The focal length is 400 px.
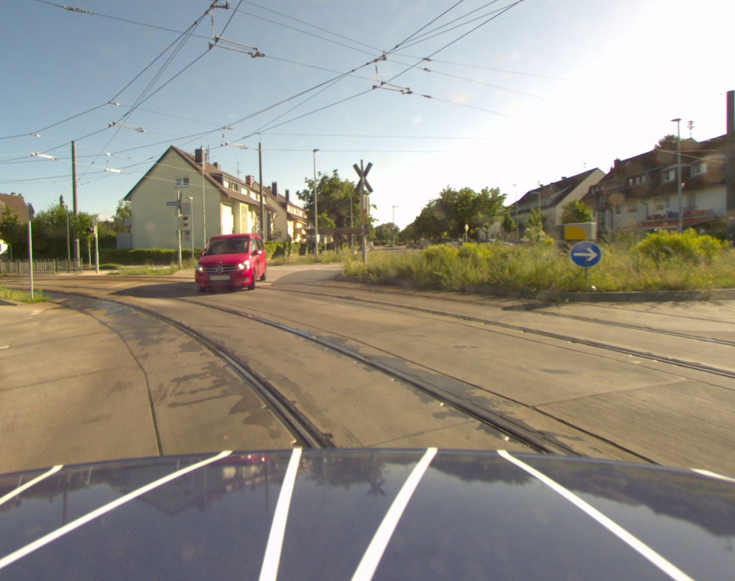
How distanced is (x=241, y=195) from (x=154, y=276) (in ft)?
84.6

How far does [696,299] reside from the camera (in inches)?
368

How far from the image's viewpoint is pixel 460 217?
76.2 metres

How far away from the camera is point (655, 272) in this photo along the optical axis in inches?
415

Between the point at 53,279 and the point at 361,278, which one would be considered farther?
the point at 53,279

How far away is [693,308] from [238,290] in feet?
38.0

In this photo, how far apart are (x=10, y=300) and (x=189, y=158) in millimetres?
30203

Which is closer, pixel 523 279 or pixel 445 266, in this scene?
pixel 523 279

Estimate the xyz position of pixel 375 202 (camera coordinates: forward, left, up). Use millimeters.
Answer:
(58350, -652, 12809)

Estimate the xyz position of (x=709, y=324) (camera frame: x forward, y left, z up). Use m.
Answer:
(7.78, -5.45, -0.48)

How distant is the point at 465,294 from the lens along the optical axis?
11.5 metres

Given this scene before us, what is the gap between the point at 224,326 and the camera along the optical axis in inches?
305

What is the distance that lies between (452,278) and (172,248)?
114 ft

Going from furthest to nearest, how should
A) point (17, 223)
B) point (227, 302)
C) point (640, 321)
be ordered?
point (17, 223) → point (227, 302) → point (640, 321)

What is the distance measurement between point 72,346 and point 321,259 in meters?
24.2

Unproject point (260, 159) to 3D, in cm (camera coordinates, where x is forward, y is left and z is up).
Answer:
(3443, 999, 1193)

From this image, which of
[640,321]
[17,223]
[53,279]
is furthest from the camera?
[17,223]

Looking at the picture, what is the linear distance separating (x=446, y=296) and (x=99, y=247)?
4162cm

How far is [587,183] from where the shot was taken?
6549cm

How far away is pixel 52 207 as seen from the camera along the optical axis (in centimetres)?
3424

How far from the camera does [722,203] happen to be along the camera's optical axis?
1450 inches

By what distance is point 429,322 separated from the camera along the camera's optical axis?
26.5 feet

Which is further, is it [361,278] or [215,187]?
[215,187]
